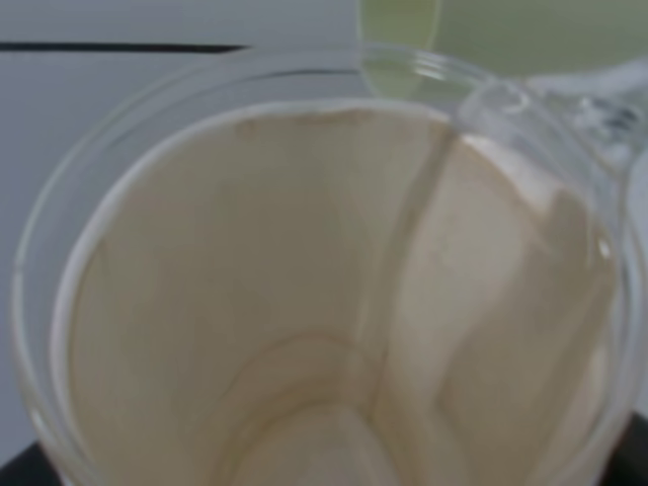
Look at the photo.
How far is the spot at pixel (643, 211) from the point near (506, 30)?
About 9.1 centimetres

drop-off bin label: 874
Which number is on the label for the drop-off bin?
874

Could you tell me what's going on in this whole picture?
The camera is looking closely down into a round, clear-rimmed container with a tan, papery-looking inside. It sits over a plain grayish surface, with something pale green behind it. Dark shapes show at the two bottom corners.

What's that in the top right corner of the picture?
Something pale green, only partly in view

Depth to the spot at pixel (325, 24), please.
About 35.0 centimetres

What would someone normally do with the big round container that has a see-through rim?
It is normally used to hold something, such as a drink or a filter with its contents.

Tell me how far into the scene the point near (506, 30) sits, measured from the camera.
About 22.7 centimetres

